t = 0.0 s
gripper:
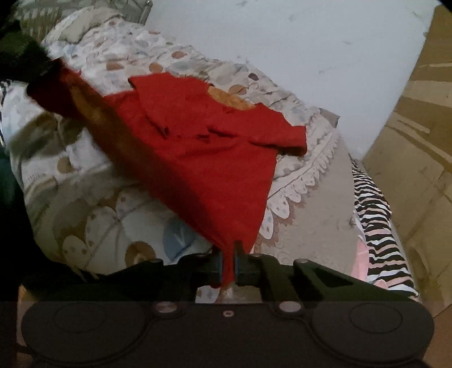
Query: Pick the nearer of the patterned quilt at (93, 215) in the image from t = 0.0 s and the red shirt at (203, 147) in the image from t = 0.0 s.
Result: the patterned quilt
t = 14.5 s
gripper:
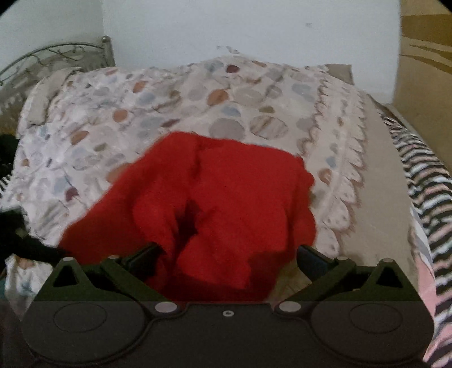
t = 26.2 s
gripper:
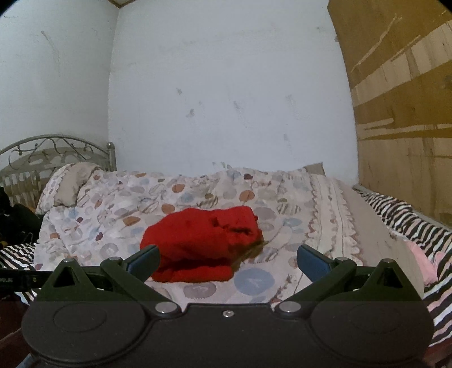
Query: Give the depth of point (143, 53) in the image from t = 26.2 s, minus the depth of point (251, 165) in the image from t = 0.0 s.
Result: 1.418 m
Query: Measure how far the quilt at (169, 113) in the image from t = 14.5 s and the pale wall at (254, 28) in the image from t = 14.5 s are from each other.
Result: 1.061 m
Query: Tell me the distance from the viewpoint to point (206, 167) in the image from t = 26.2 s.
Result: 1.813 m
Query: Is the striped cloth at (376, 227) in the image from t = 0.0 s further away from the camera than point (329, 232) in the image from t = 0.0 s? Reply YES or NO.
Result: YES
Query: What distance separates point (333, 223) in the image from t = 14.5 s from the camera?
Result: 0.238 m
